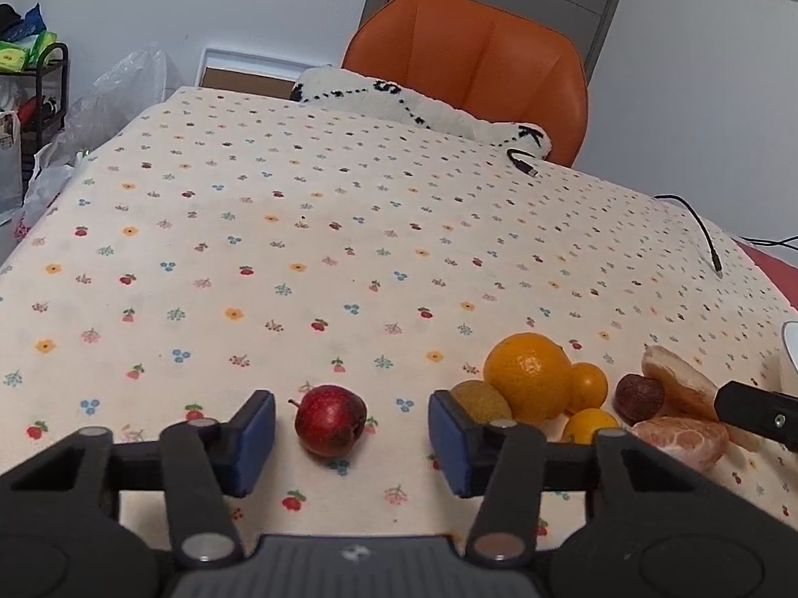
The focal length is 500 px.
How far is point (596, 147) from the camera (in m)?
1.575
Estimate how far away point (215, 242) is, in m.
0.245
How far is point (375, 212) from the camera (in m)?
0.315
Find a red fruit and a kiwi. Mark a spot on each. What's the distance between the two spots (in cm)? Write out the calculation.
Red fruit: at (331, 414), depth ≈ 15.4 cm
Kiwi: at (491, 399), depth ≈ 17.2 cm
Gap in the image plane ≈ 5.7 cm
Depth gap = 17.2 − 15.4 = 1.8 cm
Distance = √(gap in the image plane² + depth gap²) = √(5.7² + 1.8²) = 6.0 cm
